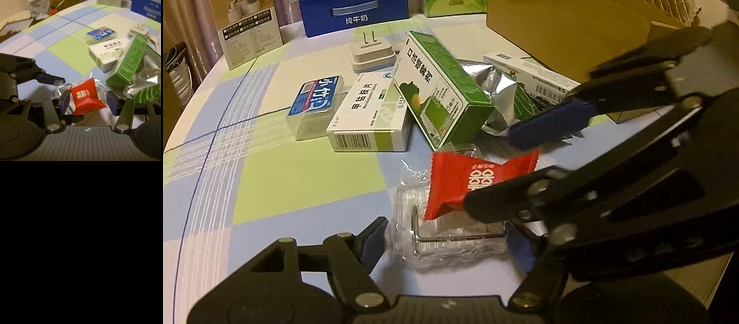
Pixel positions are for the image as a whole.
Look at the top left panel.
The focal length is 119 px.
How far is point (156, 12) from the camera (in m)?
0.425
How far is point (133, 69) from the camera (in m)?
0.188
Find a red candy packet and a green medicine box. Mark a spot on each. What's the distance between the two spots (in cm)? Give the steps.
Red candy packet: pixel (86, 97), depth ≈ 13.2 cm
Green medicine box: pixel (129, 63), depth ≈ 19.1 cm
Difference in the image plane ≈ 8.2 cm
Depth difference = 19.1 - 13.2 = 5.9 cm
Total distance = sqrt(difference in the image plane^2 + depth difference^2) = sqrt(8.2^2 + 5.9^2) = 10.1 cm
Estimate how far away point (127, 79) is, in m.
0.179
